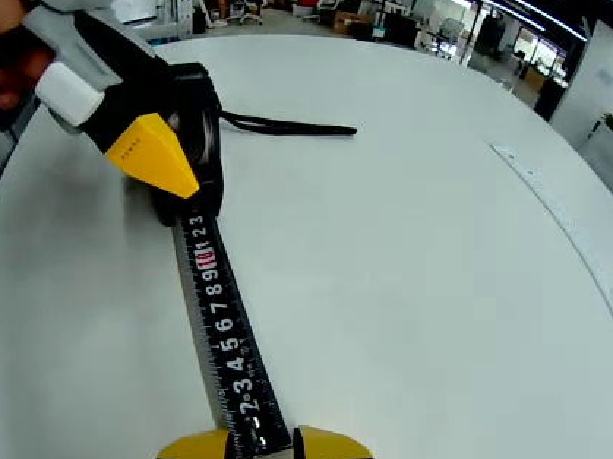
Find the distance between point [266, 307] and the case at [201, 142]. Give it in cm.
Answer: About 9.3cm.
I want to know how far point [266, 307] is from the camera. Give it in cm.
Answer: About 15.1cm.
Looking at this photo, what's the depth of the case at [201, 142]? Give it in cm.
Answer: About 15.2cm.
